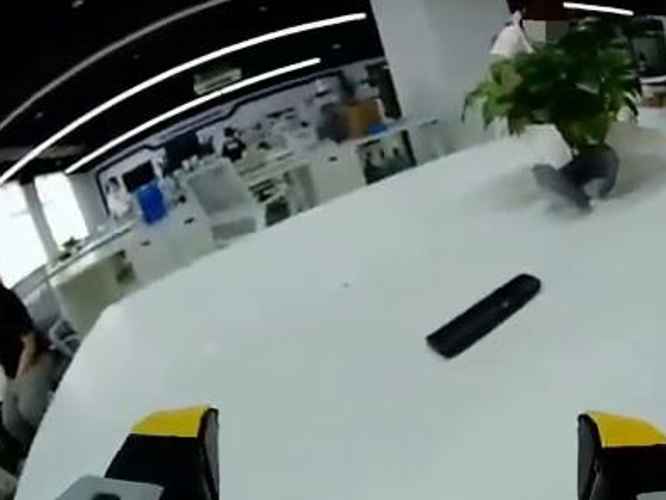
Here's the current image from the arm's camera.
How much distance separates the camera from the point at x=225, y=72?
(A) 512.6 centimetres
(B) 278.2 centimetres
(A) 512.6 centimetres
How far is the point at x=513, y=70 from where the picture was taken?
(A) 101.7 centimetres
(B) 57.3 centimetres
(B) 57.3 centimetres
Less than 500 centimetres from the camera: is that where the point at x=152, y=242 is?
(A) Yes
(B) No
(A) Yes
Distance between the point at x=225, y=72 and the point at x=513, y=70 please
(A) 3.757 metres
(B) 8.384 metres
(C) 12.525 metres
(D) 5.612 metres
(D) 5.612 metres
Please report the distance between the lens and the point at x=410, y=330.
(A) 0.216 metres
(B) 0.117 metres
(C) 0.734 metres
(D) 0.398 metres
(D) 0.398 metres
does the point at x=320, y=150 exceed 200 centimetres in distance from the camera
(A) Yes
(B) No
(A) Yes
